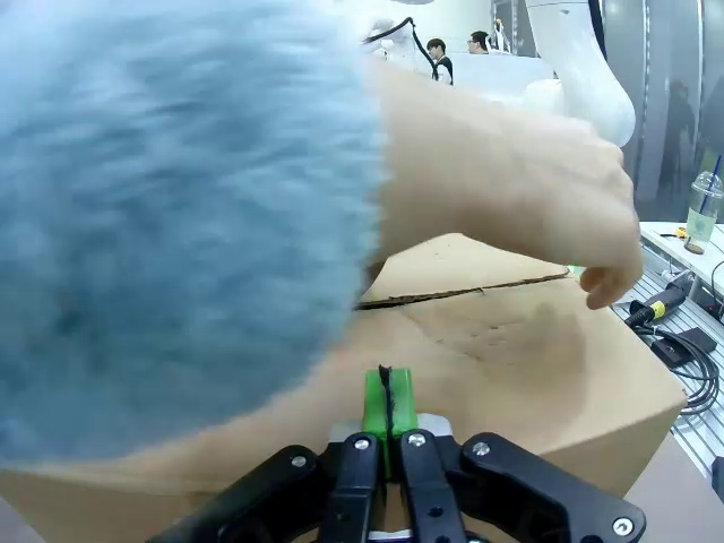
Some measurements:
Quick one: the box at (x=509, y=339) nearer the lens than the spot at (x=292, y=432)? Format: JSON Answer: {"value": false}
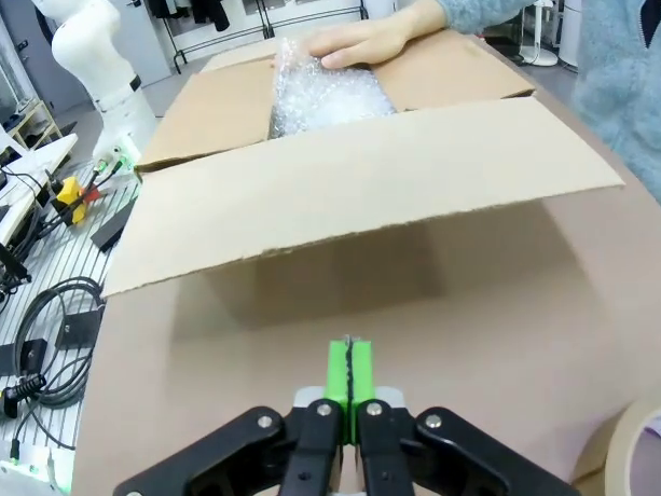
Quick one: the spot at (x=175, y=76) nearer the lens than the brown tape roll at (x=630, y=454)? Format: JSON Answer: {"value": false}
